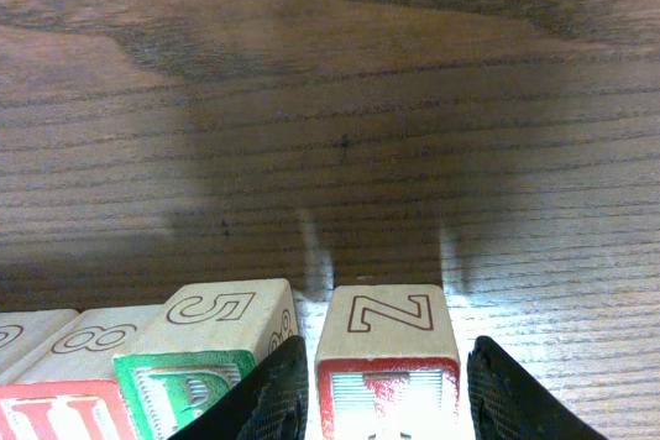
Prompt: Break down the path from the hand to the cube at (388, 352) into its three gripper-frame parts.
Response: 2 millimeters to the right, 13 millimeters up, 11 millimeters back

